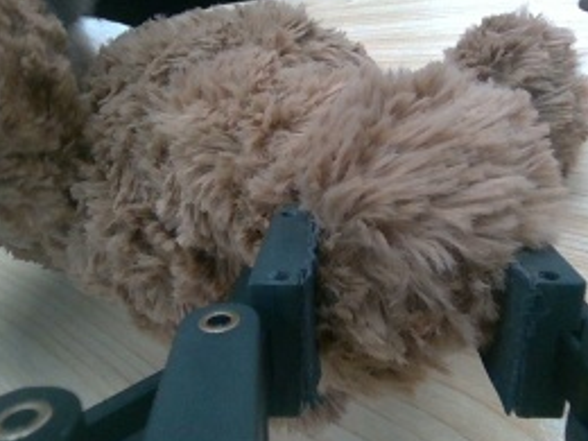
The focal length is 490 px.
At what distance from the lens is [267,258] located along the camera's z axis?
8.1 cm

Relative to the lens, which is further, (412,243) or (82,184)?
(82,184)

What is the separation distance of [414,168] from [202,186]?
0.054 m

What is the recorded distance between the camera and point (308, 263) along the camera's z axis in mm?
80

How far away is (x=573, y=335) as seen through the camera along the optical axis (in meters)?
0.072

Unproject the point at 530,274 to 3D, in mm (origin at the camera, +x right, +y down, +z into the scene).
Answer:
(37, 9, 73)

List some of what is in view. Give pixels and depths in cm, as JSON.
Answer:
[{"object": "bear", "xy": [326, 145], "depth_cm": 9.4}]

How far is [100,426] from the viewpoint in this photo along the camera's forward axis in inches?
2.54

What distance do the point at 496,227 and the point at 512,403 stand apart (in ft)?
0.098

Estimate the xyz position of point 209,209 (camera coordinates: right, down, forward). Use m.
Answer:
(-0.019, -0.003, 0.117)

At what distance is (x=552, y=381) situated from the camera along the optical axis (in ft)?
0.248

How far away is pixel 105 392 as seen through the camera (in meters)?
0.227

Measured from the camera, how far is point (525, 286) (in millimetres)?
73

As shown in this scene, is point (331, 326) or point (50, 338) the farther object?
point (50, 338)

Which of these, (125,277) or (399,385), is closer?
(399,385)

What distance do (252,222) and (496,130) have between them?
0.176ft

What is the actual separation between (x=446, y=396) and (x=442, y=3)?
0.355 m

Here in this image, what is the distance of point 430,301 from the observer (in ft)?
0.272
